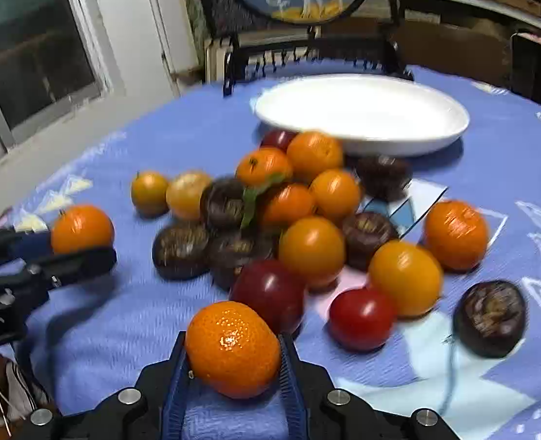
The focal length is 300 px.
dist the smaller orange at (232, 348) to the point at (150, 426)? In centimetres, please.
4.0
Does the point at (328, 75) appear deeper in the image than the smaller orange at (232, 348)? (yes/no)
Yes
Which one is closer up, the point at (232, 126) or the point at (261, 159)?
point at (261, 159)
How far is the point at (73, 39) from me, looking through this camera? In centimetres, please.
100.8
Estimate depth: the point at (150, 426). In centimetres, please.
5.9
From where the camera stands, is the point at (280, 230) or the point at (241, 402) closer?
point at (241, 402)
